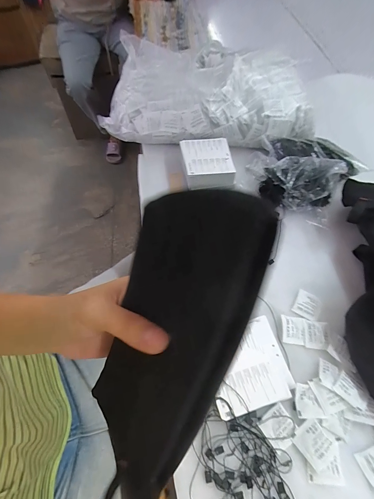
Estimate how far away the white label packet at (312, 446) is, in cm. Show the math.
Edge pixels: (300, 425), (330, 462)
True span ≈ 5.6 cm
Apparent span = √((330 − 300)² + (462 − 425)²) = 48 px
Focal length ≈ 260 px
Distance = focal length × true span / apparent span = 260 × 5.6 / 48 = 30.3 cm
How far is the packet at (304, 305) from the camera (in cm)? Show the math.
Edge pixels: (294, 300), (320, 311)
True span ≈ 4.3 cm
Apparent span = √((320 − 294)² + (311 − 300)²) = 28 px
Distance = focal length × true span / apparent span = 260 × 4.3 / 28 = 39.9 cm
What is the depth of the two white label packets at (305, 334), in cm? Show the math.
Edge pixels: (281, 328), (329, 338)
True span ≈ 7.0 cm
Apparent span = √((329 − 281)² + (338 − 328)²) = 49 px
Distance = focal length × true span / apparent span = 260 × 7.0 / 49 = 37.1 cm
